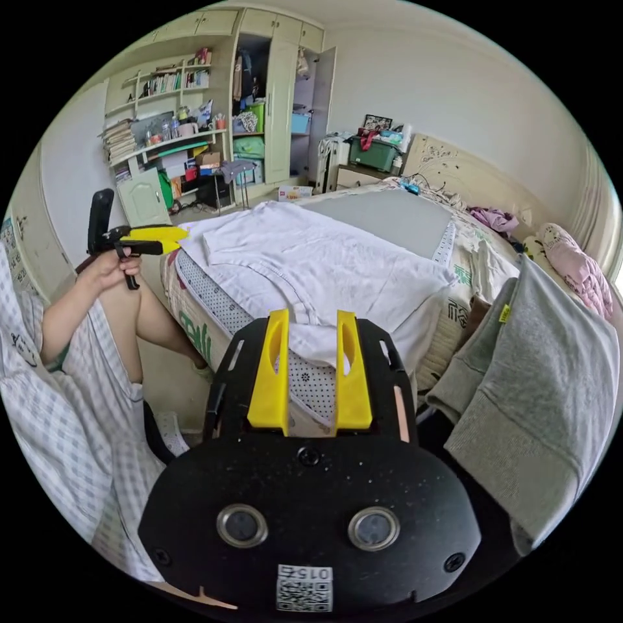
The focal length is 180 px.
distance camera the spot at pixel (266, 166)
(in m) Round it. Format: JSON
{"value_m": 2.1}
distance camera the spot at pixel (209, 195)
(in m) Round it. Format: JSON
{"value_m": 1.8}
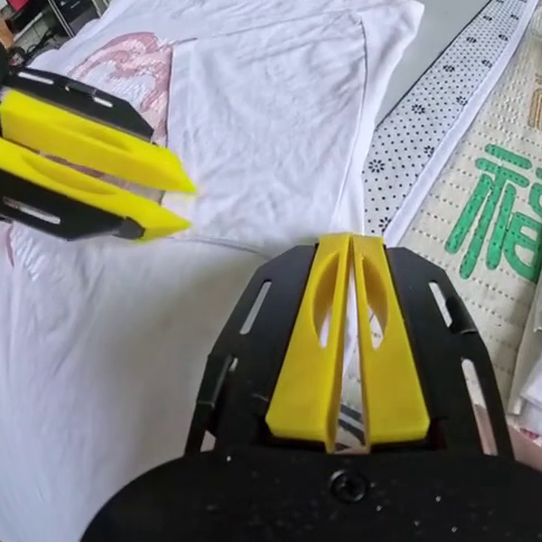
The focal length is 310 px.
distance camera the spot at pixel (201, 287)
(in m) Round it. Format: JSON
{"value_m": 0.2}
distance camera the spot at pixel (474, 294)
(in m) Round it. Format: JSON
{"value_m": 0.2}
